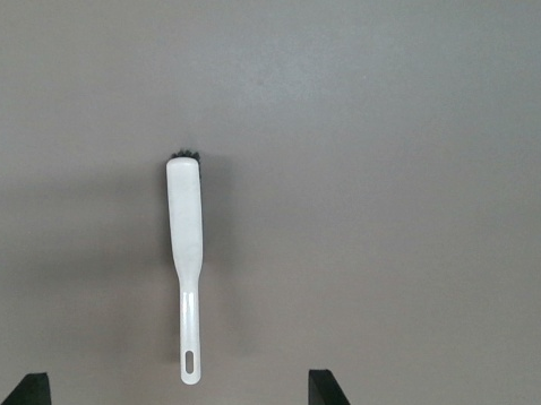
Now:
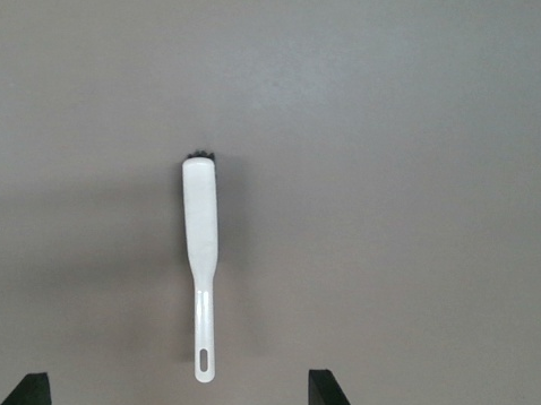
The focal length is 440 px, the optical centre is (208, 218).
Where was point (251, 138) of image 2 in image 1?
[236, 137]
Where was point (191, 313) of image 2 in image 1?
[177, 315]
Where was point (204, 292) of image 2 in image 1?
[189, 293]
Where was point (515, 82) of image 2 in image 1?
[500, 80]
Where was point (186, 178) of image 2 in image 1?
[170, 178]
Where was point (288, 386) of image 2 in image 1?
[275, 386]
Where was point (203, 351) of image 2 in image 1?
[188, 353]
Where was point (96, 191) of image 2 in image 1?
[79, 192]
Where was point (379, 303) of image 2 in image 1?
[366, 303]
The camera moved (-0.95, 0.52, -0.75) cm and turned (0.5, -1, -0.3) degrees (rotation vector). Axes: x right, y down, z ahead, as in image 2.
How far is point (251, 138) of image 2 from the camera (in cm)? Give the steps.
Match in image 1: (236, 137)
Lens distortion: small
Without the rotation = (236, 137) rotated by (-0.5, 1, 0.3) degrees = (244, 141)
Parallax in x = 244 - 251 = -7 px, too small to triangulate
Depth by eye: about 55.6 cm
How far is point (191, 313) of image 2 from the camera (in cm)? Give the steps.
Match in image 1: (177, 315)
Lens distortion: small
Without the rotation = (177, 315) rotated by (-0.5, 1, 0.3) degrees = (184, 319)
Parallax in x = 184 - 191 = -7 px, too small to triangulate
Depth by eye: about 61.2 cm
